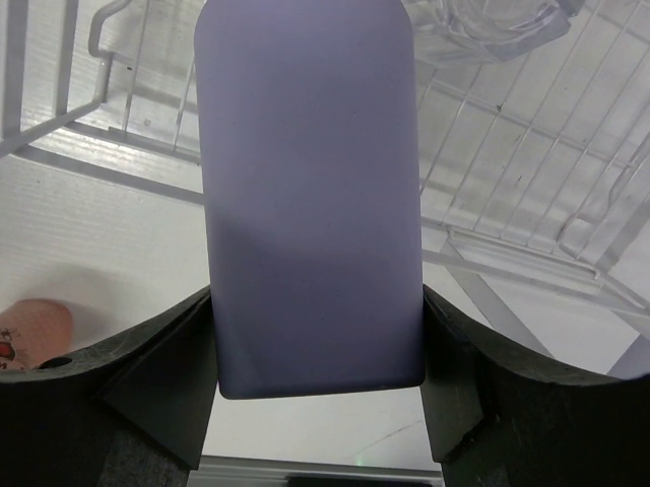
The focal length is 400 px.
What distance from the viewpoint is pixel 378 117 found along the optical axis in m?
0.112

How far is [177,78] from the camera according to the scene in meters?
0.250

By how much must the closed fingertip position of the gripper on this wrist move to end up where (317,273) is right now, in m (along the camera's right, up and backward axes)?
(0.001, 0.010, 0.041)

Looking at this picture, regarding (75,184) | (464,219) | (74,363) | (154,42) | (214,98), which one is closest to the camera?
(74,363)

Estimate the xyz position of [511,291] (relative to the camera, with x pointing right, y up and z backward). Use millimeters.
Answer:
(175, -50, -391)

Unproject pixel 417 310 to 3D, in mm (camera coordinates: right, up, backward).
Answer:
(24, -20, -113)

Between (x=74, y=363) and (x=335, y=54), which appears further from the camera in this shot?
(x=335, y=54)

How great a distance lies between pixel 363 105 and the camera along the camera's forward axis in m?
0.111

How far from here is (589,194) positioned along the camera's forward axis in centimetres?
35.2

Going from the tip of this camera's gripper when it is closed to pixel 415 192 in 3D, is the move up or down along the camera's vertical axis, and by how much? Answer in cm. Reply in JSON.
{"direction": "up", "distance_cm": 3.3}

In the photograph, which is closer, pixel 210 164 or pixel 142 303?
pixel 210 164

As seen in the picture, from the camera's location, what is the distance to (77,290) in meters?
0.304

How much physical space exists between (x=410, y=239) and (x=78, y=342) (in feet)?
1.067

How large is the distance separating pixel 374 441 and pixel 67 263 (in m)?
0.368

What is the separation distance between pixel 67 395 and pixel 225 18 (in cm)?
9.7

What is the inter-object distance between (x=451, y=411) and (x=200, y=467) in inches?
16.32

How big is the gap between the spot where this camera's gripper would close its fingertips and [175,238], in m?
0.189

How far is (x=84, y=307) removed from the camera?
31.2 cm

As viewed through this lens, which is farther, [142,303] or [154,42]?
[142,303]

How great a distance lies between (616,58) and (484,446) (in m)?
0.340

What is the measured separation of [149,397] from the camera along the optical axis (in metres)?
0.088

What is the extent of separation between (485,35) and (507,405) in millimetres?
135

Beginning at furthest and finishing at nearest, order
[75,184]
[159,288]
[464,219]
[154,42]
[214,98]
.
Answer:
[464,219]
[159,288]
[75,184]
[154,42]
[214,98]

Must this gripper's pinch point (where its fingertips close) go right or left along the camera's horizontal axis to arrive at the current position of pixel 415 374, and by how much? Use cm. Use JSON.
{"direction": "right", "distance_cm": 2.9}

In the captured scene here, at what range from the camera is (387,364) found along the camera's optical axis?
11.0 cm

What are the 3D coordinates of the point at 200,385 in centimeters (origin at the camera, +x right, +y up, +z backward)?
(-4.0, -4.3, -12.0)

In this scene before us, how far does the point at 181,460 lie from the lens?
10.5 centimetres
